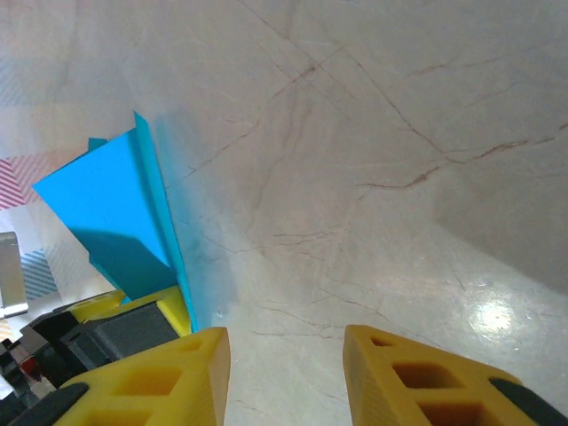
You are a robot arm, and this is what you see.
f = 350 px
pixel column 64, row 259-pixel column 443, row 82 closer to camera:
pixel column 443, row 82
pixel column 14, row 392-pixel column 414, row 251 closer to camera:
pixel column 414, row 251
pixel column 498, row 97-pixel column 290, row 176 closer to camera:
pixel column 498, row 97
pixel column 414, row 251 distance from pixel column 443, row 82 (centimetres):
5.4
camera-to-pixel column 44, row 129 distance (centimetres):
37.1
